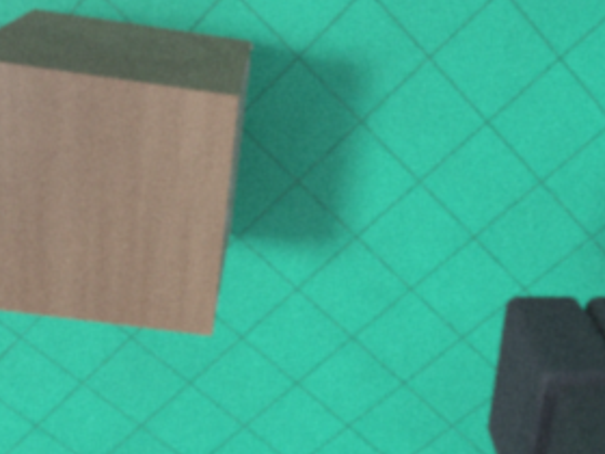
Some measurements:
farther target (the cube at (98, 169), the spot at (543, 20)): the spot at (543, 20)
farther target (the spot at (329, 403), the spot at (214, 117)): the spot at (329, 403)
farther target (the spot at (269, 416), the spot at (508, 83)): the spot at (269, 416)
